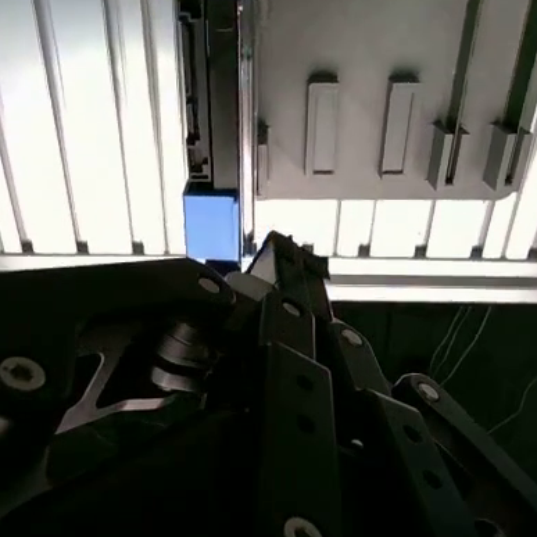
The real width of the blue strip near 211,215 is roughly 20 millimetres.
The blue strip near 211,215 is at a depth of 205 millimetres.
